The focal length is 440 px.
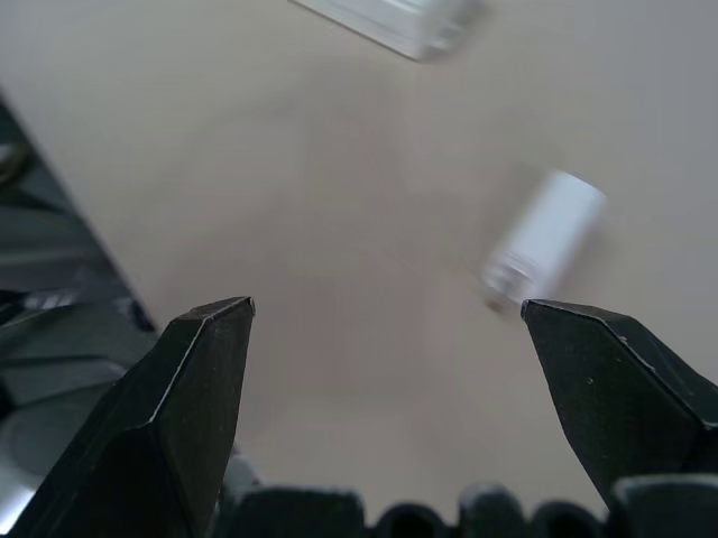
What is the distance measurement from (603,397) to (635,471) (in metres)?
0.012

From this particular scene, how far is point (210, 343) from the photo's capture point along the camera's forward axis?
0.247 feet

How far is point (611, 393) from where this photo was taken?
7.1 centimetres

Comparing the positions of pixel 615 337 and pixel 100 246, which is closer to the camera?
pixel 615 337

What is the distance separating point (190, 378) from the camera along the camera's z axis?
0.066m

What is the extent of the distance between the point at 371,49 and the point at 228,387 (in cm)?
25.3

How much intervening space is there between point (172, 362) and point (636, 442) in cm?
7.1

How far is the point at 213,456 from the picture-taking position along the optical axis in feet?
0.242

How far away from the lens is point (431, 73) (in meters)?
0.267

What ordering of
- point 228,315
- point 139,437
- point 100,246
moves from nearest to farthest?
point 139,437, point 228,315, point 100,246

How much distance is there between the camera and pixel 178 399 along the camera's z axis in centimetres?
6.2

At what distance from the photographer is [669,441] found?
0.199 ft

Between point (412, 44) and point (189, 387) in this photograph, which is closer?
point (189, 387)

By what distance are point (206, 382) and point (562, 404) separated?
0.067 m

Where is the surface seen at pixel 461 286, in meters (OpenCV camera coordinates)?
(0.050, 0.008, 0.205)

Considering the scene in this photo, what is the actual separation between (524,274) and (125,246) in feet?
0.630

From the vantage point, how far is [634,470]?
0.067m

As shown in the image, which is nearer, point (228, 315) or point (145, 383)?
point (145, 383)

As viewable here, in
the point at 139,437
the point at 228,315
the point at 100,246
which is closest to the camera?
the point at 139,437

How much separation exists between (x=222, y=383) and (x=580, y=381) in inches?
2.57

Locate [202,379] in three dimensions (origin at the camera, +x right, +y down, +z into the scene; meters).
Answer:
(-0.024, 0.018, 0.071)

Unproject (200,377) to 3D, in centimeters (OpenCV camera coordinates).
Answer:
(-2.4, 1.7, 7.0)

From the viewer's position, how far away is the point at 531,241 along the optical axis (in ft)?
0.588
